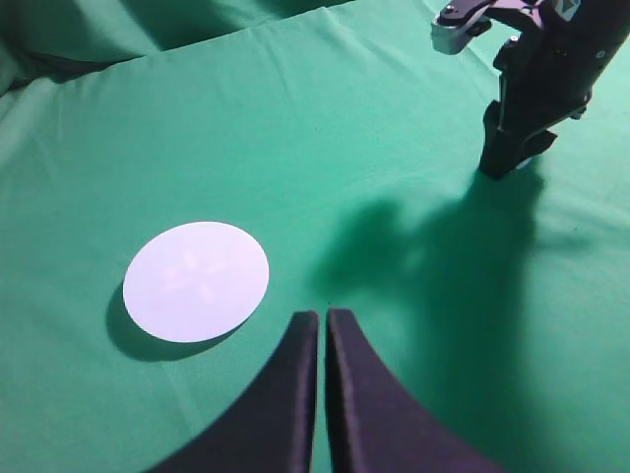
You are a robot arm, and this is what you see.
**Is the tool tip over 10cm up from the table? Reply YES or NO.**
YES

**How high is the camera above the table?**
It's 32.8cm up.

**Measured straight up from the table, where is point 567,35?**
It's 15.6cm up.

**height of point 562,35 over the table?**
It's 15.6cm up.

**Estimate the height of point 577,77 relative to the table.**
It's 12.9cm up.

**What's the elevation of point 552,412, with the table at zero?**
It's 0.0cm up.

